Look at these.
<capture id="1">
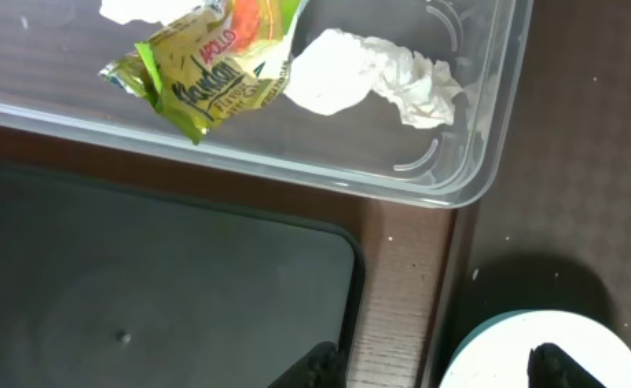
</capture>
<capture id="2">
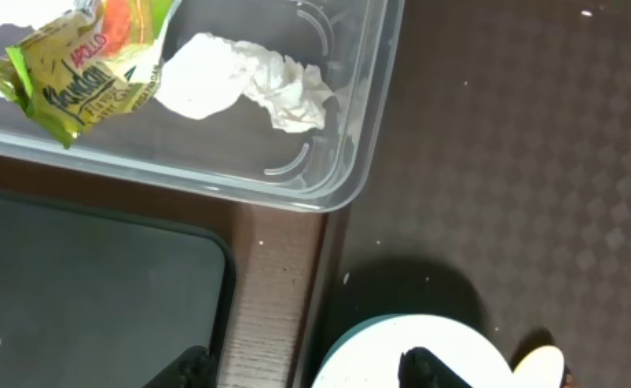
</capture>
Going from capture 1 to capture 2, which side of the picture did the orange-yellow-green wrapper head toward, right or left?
left
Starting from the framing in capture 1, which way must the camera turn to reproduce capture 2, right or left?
right
